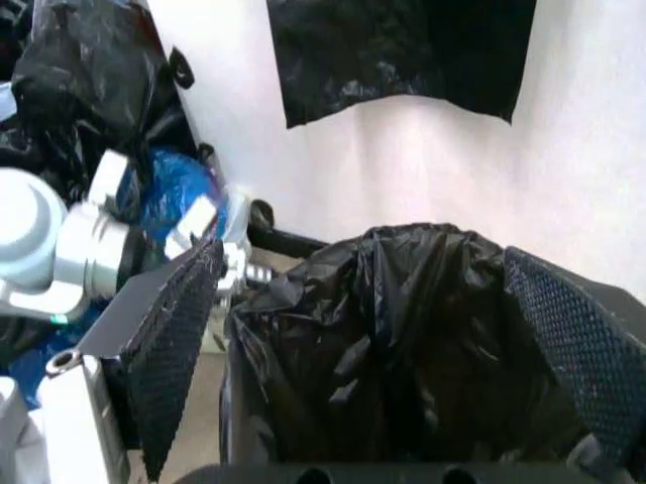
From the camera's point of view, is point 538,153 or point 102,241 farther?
point 538,153

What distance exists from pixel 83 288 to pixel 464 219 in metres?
0.506

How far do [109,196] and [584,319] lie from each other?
0.384m

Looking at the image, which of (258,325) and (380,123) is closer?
(258,325)

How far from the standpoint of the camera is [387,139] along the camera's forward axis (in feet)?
1.719

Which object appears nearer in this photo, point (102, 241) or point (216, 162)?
point (102, 241)

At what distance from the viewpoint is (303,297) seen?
30.5 centimetres

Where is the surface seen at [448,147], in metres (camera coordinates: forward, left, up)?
(0.476, -0.189, 0.104)

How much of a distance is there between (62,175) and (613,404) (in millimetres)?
719

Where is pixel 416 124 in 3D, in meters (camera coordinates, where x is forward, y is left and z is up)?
(0.485, -0.144, 0.132)

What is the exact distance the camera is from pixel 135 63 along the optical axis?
64.9 cm

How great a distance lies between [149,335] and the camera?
3.02 inches

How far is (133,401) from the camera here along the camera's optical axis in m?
0.069

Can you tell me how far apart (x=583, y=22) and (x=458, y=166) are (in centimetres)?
18.5

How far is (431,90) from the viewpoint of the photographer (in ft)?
1.441

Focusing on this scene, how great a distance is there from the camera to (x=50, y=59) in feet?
1.697

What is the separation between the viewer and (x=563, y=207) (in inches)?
16.83

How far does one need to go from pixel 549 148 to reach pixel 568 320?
1.308 ft

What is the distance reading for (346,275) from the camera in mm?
321

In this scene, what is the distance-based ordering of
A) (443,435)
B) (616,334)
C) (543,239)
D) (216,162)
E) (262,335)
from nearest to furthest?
1. (616,334)
2. (262,335)
3. (443,435)
4. (543,239)
5. (216,162)

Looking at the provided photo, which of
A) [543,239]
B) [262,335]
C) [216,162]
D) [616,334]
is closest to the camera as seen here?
[616,334]

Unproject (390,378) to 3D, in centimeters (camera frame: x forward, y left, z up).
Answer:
(35.0, -7.6, -11.0)

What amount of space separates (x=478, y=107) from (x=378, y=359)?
0.859 feet
